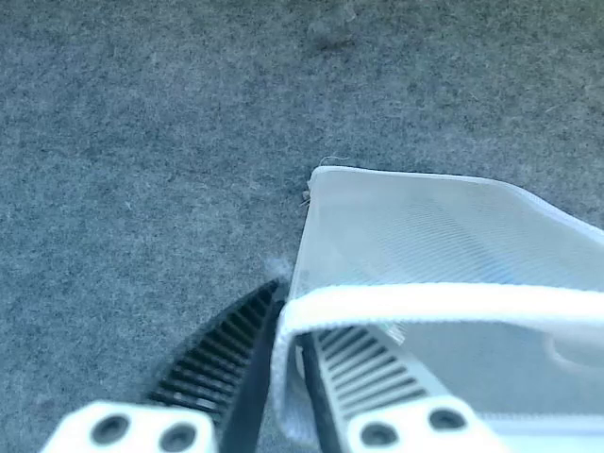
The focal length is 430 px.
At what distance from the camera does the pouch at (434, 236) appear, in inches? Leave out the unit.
10.7
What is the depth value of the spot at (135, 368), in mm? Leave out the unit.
278
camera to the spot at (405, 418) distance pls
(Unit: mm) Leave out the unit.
72
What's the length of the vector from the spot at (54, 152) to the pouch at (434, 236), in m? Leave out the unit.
0.267
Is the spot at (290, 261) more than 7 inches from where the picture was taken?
yes
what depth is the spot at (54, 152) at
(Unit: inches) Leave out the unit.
11.9
